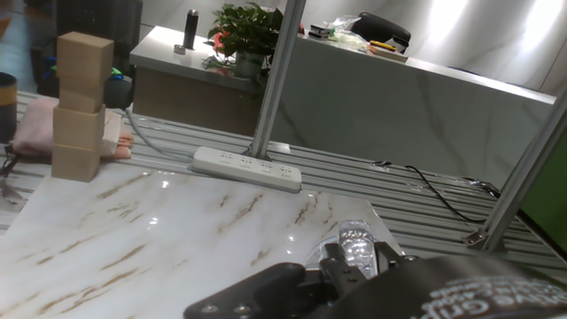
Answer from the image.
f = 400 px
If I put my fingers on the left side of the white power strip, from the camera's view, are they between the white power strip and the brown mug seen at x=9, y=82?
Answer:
Yes
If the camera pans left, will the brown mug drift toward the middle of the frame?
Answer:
Yes
